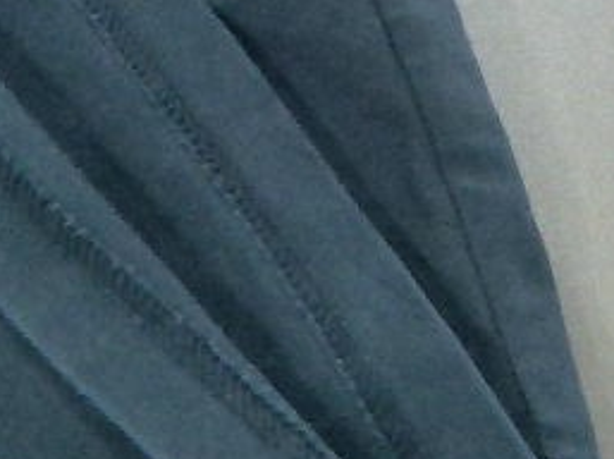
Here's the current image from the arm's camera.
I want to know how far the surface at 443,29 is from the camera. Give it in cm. About 21.7cm.
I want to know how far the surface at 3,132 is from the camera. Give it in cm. About 21.7cm.
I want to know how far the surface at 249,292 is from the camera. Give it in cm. About 21.3cm.
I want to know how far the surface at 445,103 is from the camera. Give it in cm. About 21.6cm.
